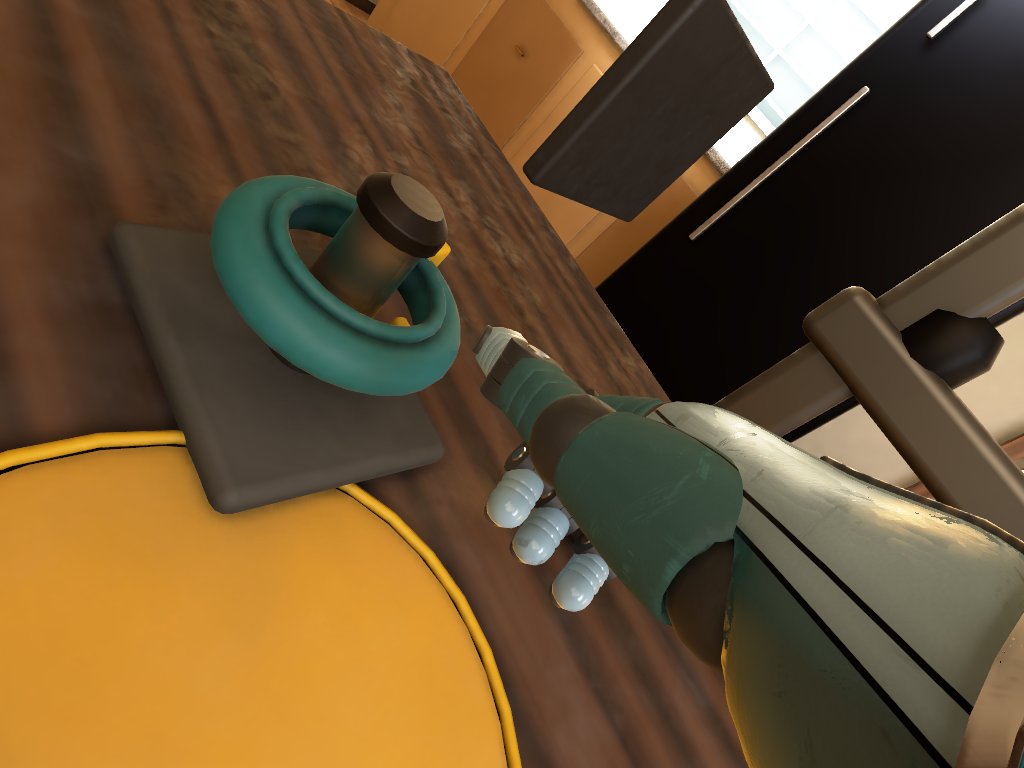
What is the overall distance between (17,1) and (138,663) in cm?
39.1

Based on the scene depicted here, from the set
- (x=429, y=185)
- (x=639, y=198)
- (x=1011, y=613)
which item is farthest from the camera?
(x=639, y=198)

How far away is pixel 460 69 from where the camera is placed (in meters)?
2.601

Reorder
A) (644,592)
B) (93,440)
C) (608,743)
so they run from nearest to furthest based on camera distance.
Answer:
(644,592) → (93,440) → (608,743)

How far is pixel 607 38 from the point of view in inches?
86.52

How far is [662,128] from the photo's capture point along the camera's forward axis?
1.140 m

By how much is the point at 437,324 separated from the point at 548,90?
238.0cm

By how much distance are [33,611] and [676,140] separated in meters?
1.279

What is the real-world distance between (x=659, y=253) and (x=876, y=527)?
2.001 meters

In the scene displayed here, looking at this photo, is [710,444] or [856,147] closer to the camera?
[710,444]

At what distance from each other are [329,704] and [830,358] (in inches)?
11.10

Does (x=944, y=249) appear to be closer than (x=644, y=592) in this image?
No

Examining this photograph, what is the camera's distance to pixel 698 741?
371 millimetres

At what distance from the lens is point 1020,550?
6.0cm

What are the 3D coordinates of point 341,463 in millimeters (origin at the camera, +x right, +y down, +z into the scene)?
(-84, 39, 283)

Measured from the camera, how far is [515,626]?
1.058 feet

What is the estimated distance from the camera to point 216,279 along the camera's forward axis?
29.7 centimetres

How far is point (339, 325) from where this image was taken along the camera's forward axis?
0.241m

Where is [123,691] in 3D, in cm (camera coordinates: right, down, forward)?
(-12.6, 10.0, 18.6)

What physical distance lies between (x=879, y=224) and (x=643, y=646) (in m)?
1.639

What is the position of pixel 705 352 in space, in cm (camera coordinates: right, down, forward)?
(63.5, -10.3, 188.7)

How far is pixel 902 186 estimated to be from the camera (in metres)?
1.555
